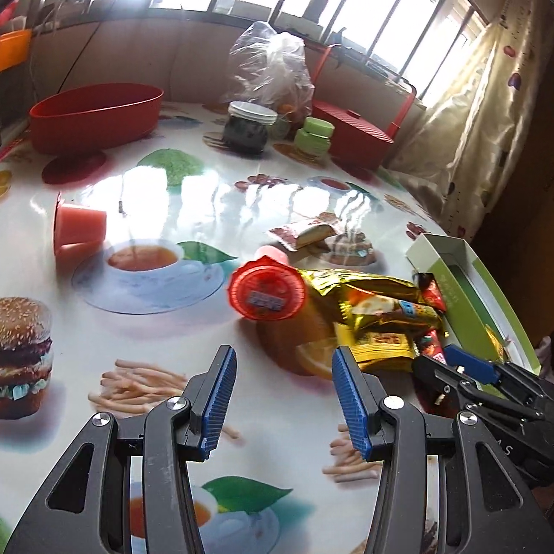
Q1. In this photo, which way must the red-lidded jelly cup travel vertically to reach the dark jar: up or down?
A1. up

Q2. Given that the red oval bowl @ (90,118) won't move, must the red-lidded jelly cup go left or right to reach it?
A2. left

Q3. Compared with the dark jar, is the red oval bowl @ (90,118) further right or left in the photo?
A3. left

Q4. Direction in the image for moving the red oval bowl @ (90,118) to the red-lidded jelly cup? Answer up or down.
A4. down

Q5. compared to the red oval bowl @ (90,118), is the dark jar closer to or farther from the camera?
A5. farther

Q6. The red-lidded jelly cup is fixed. To meet it, should the dark jar go farther from the camera or closer to the camera? Reply with one of those two words.
A6. closer

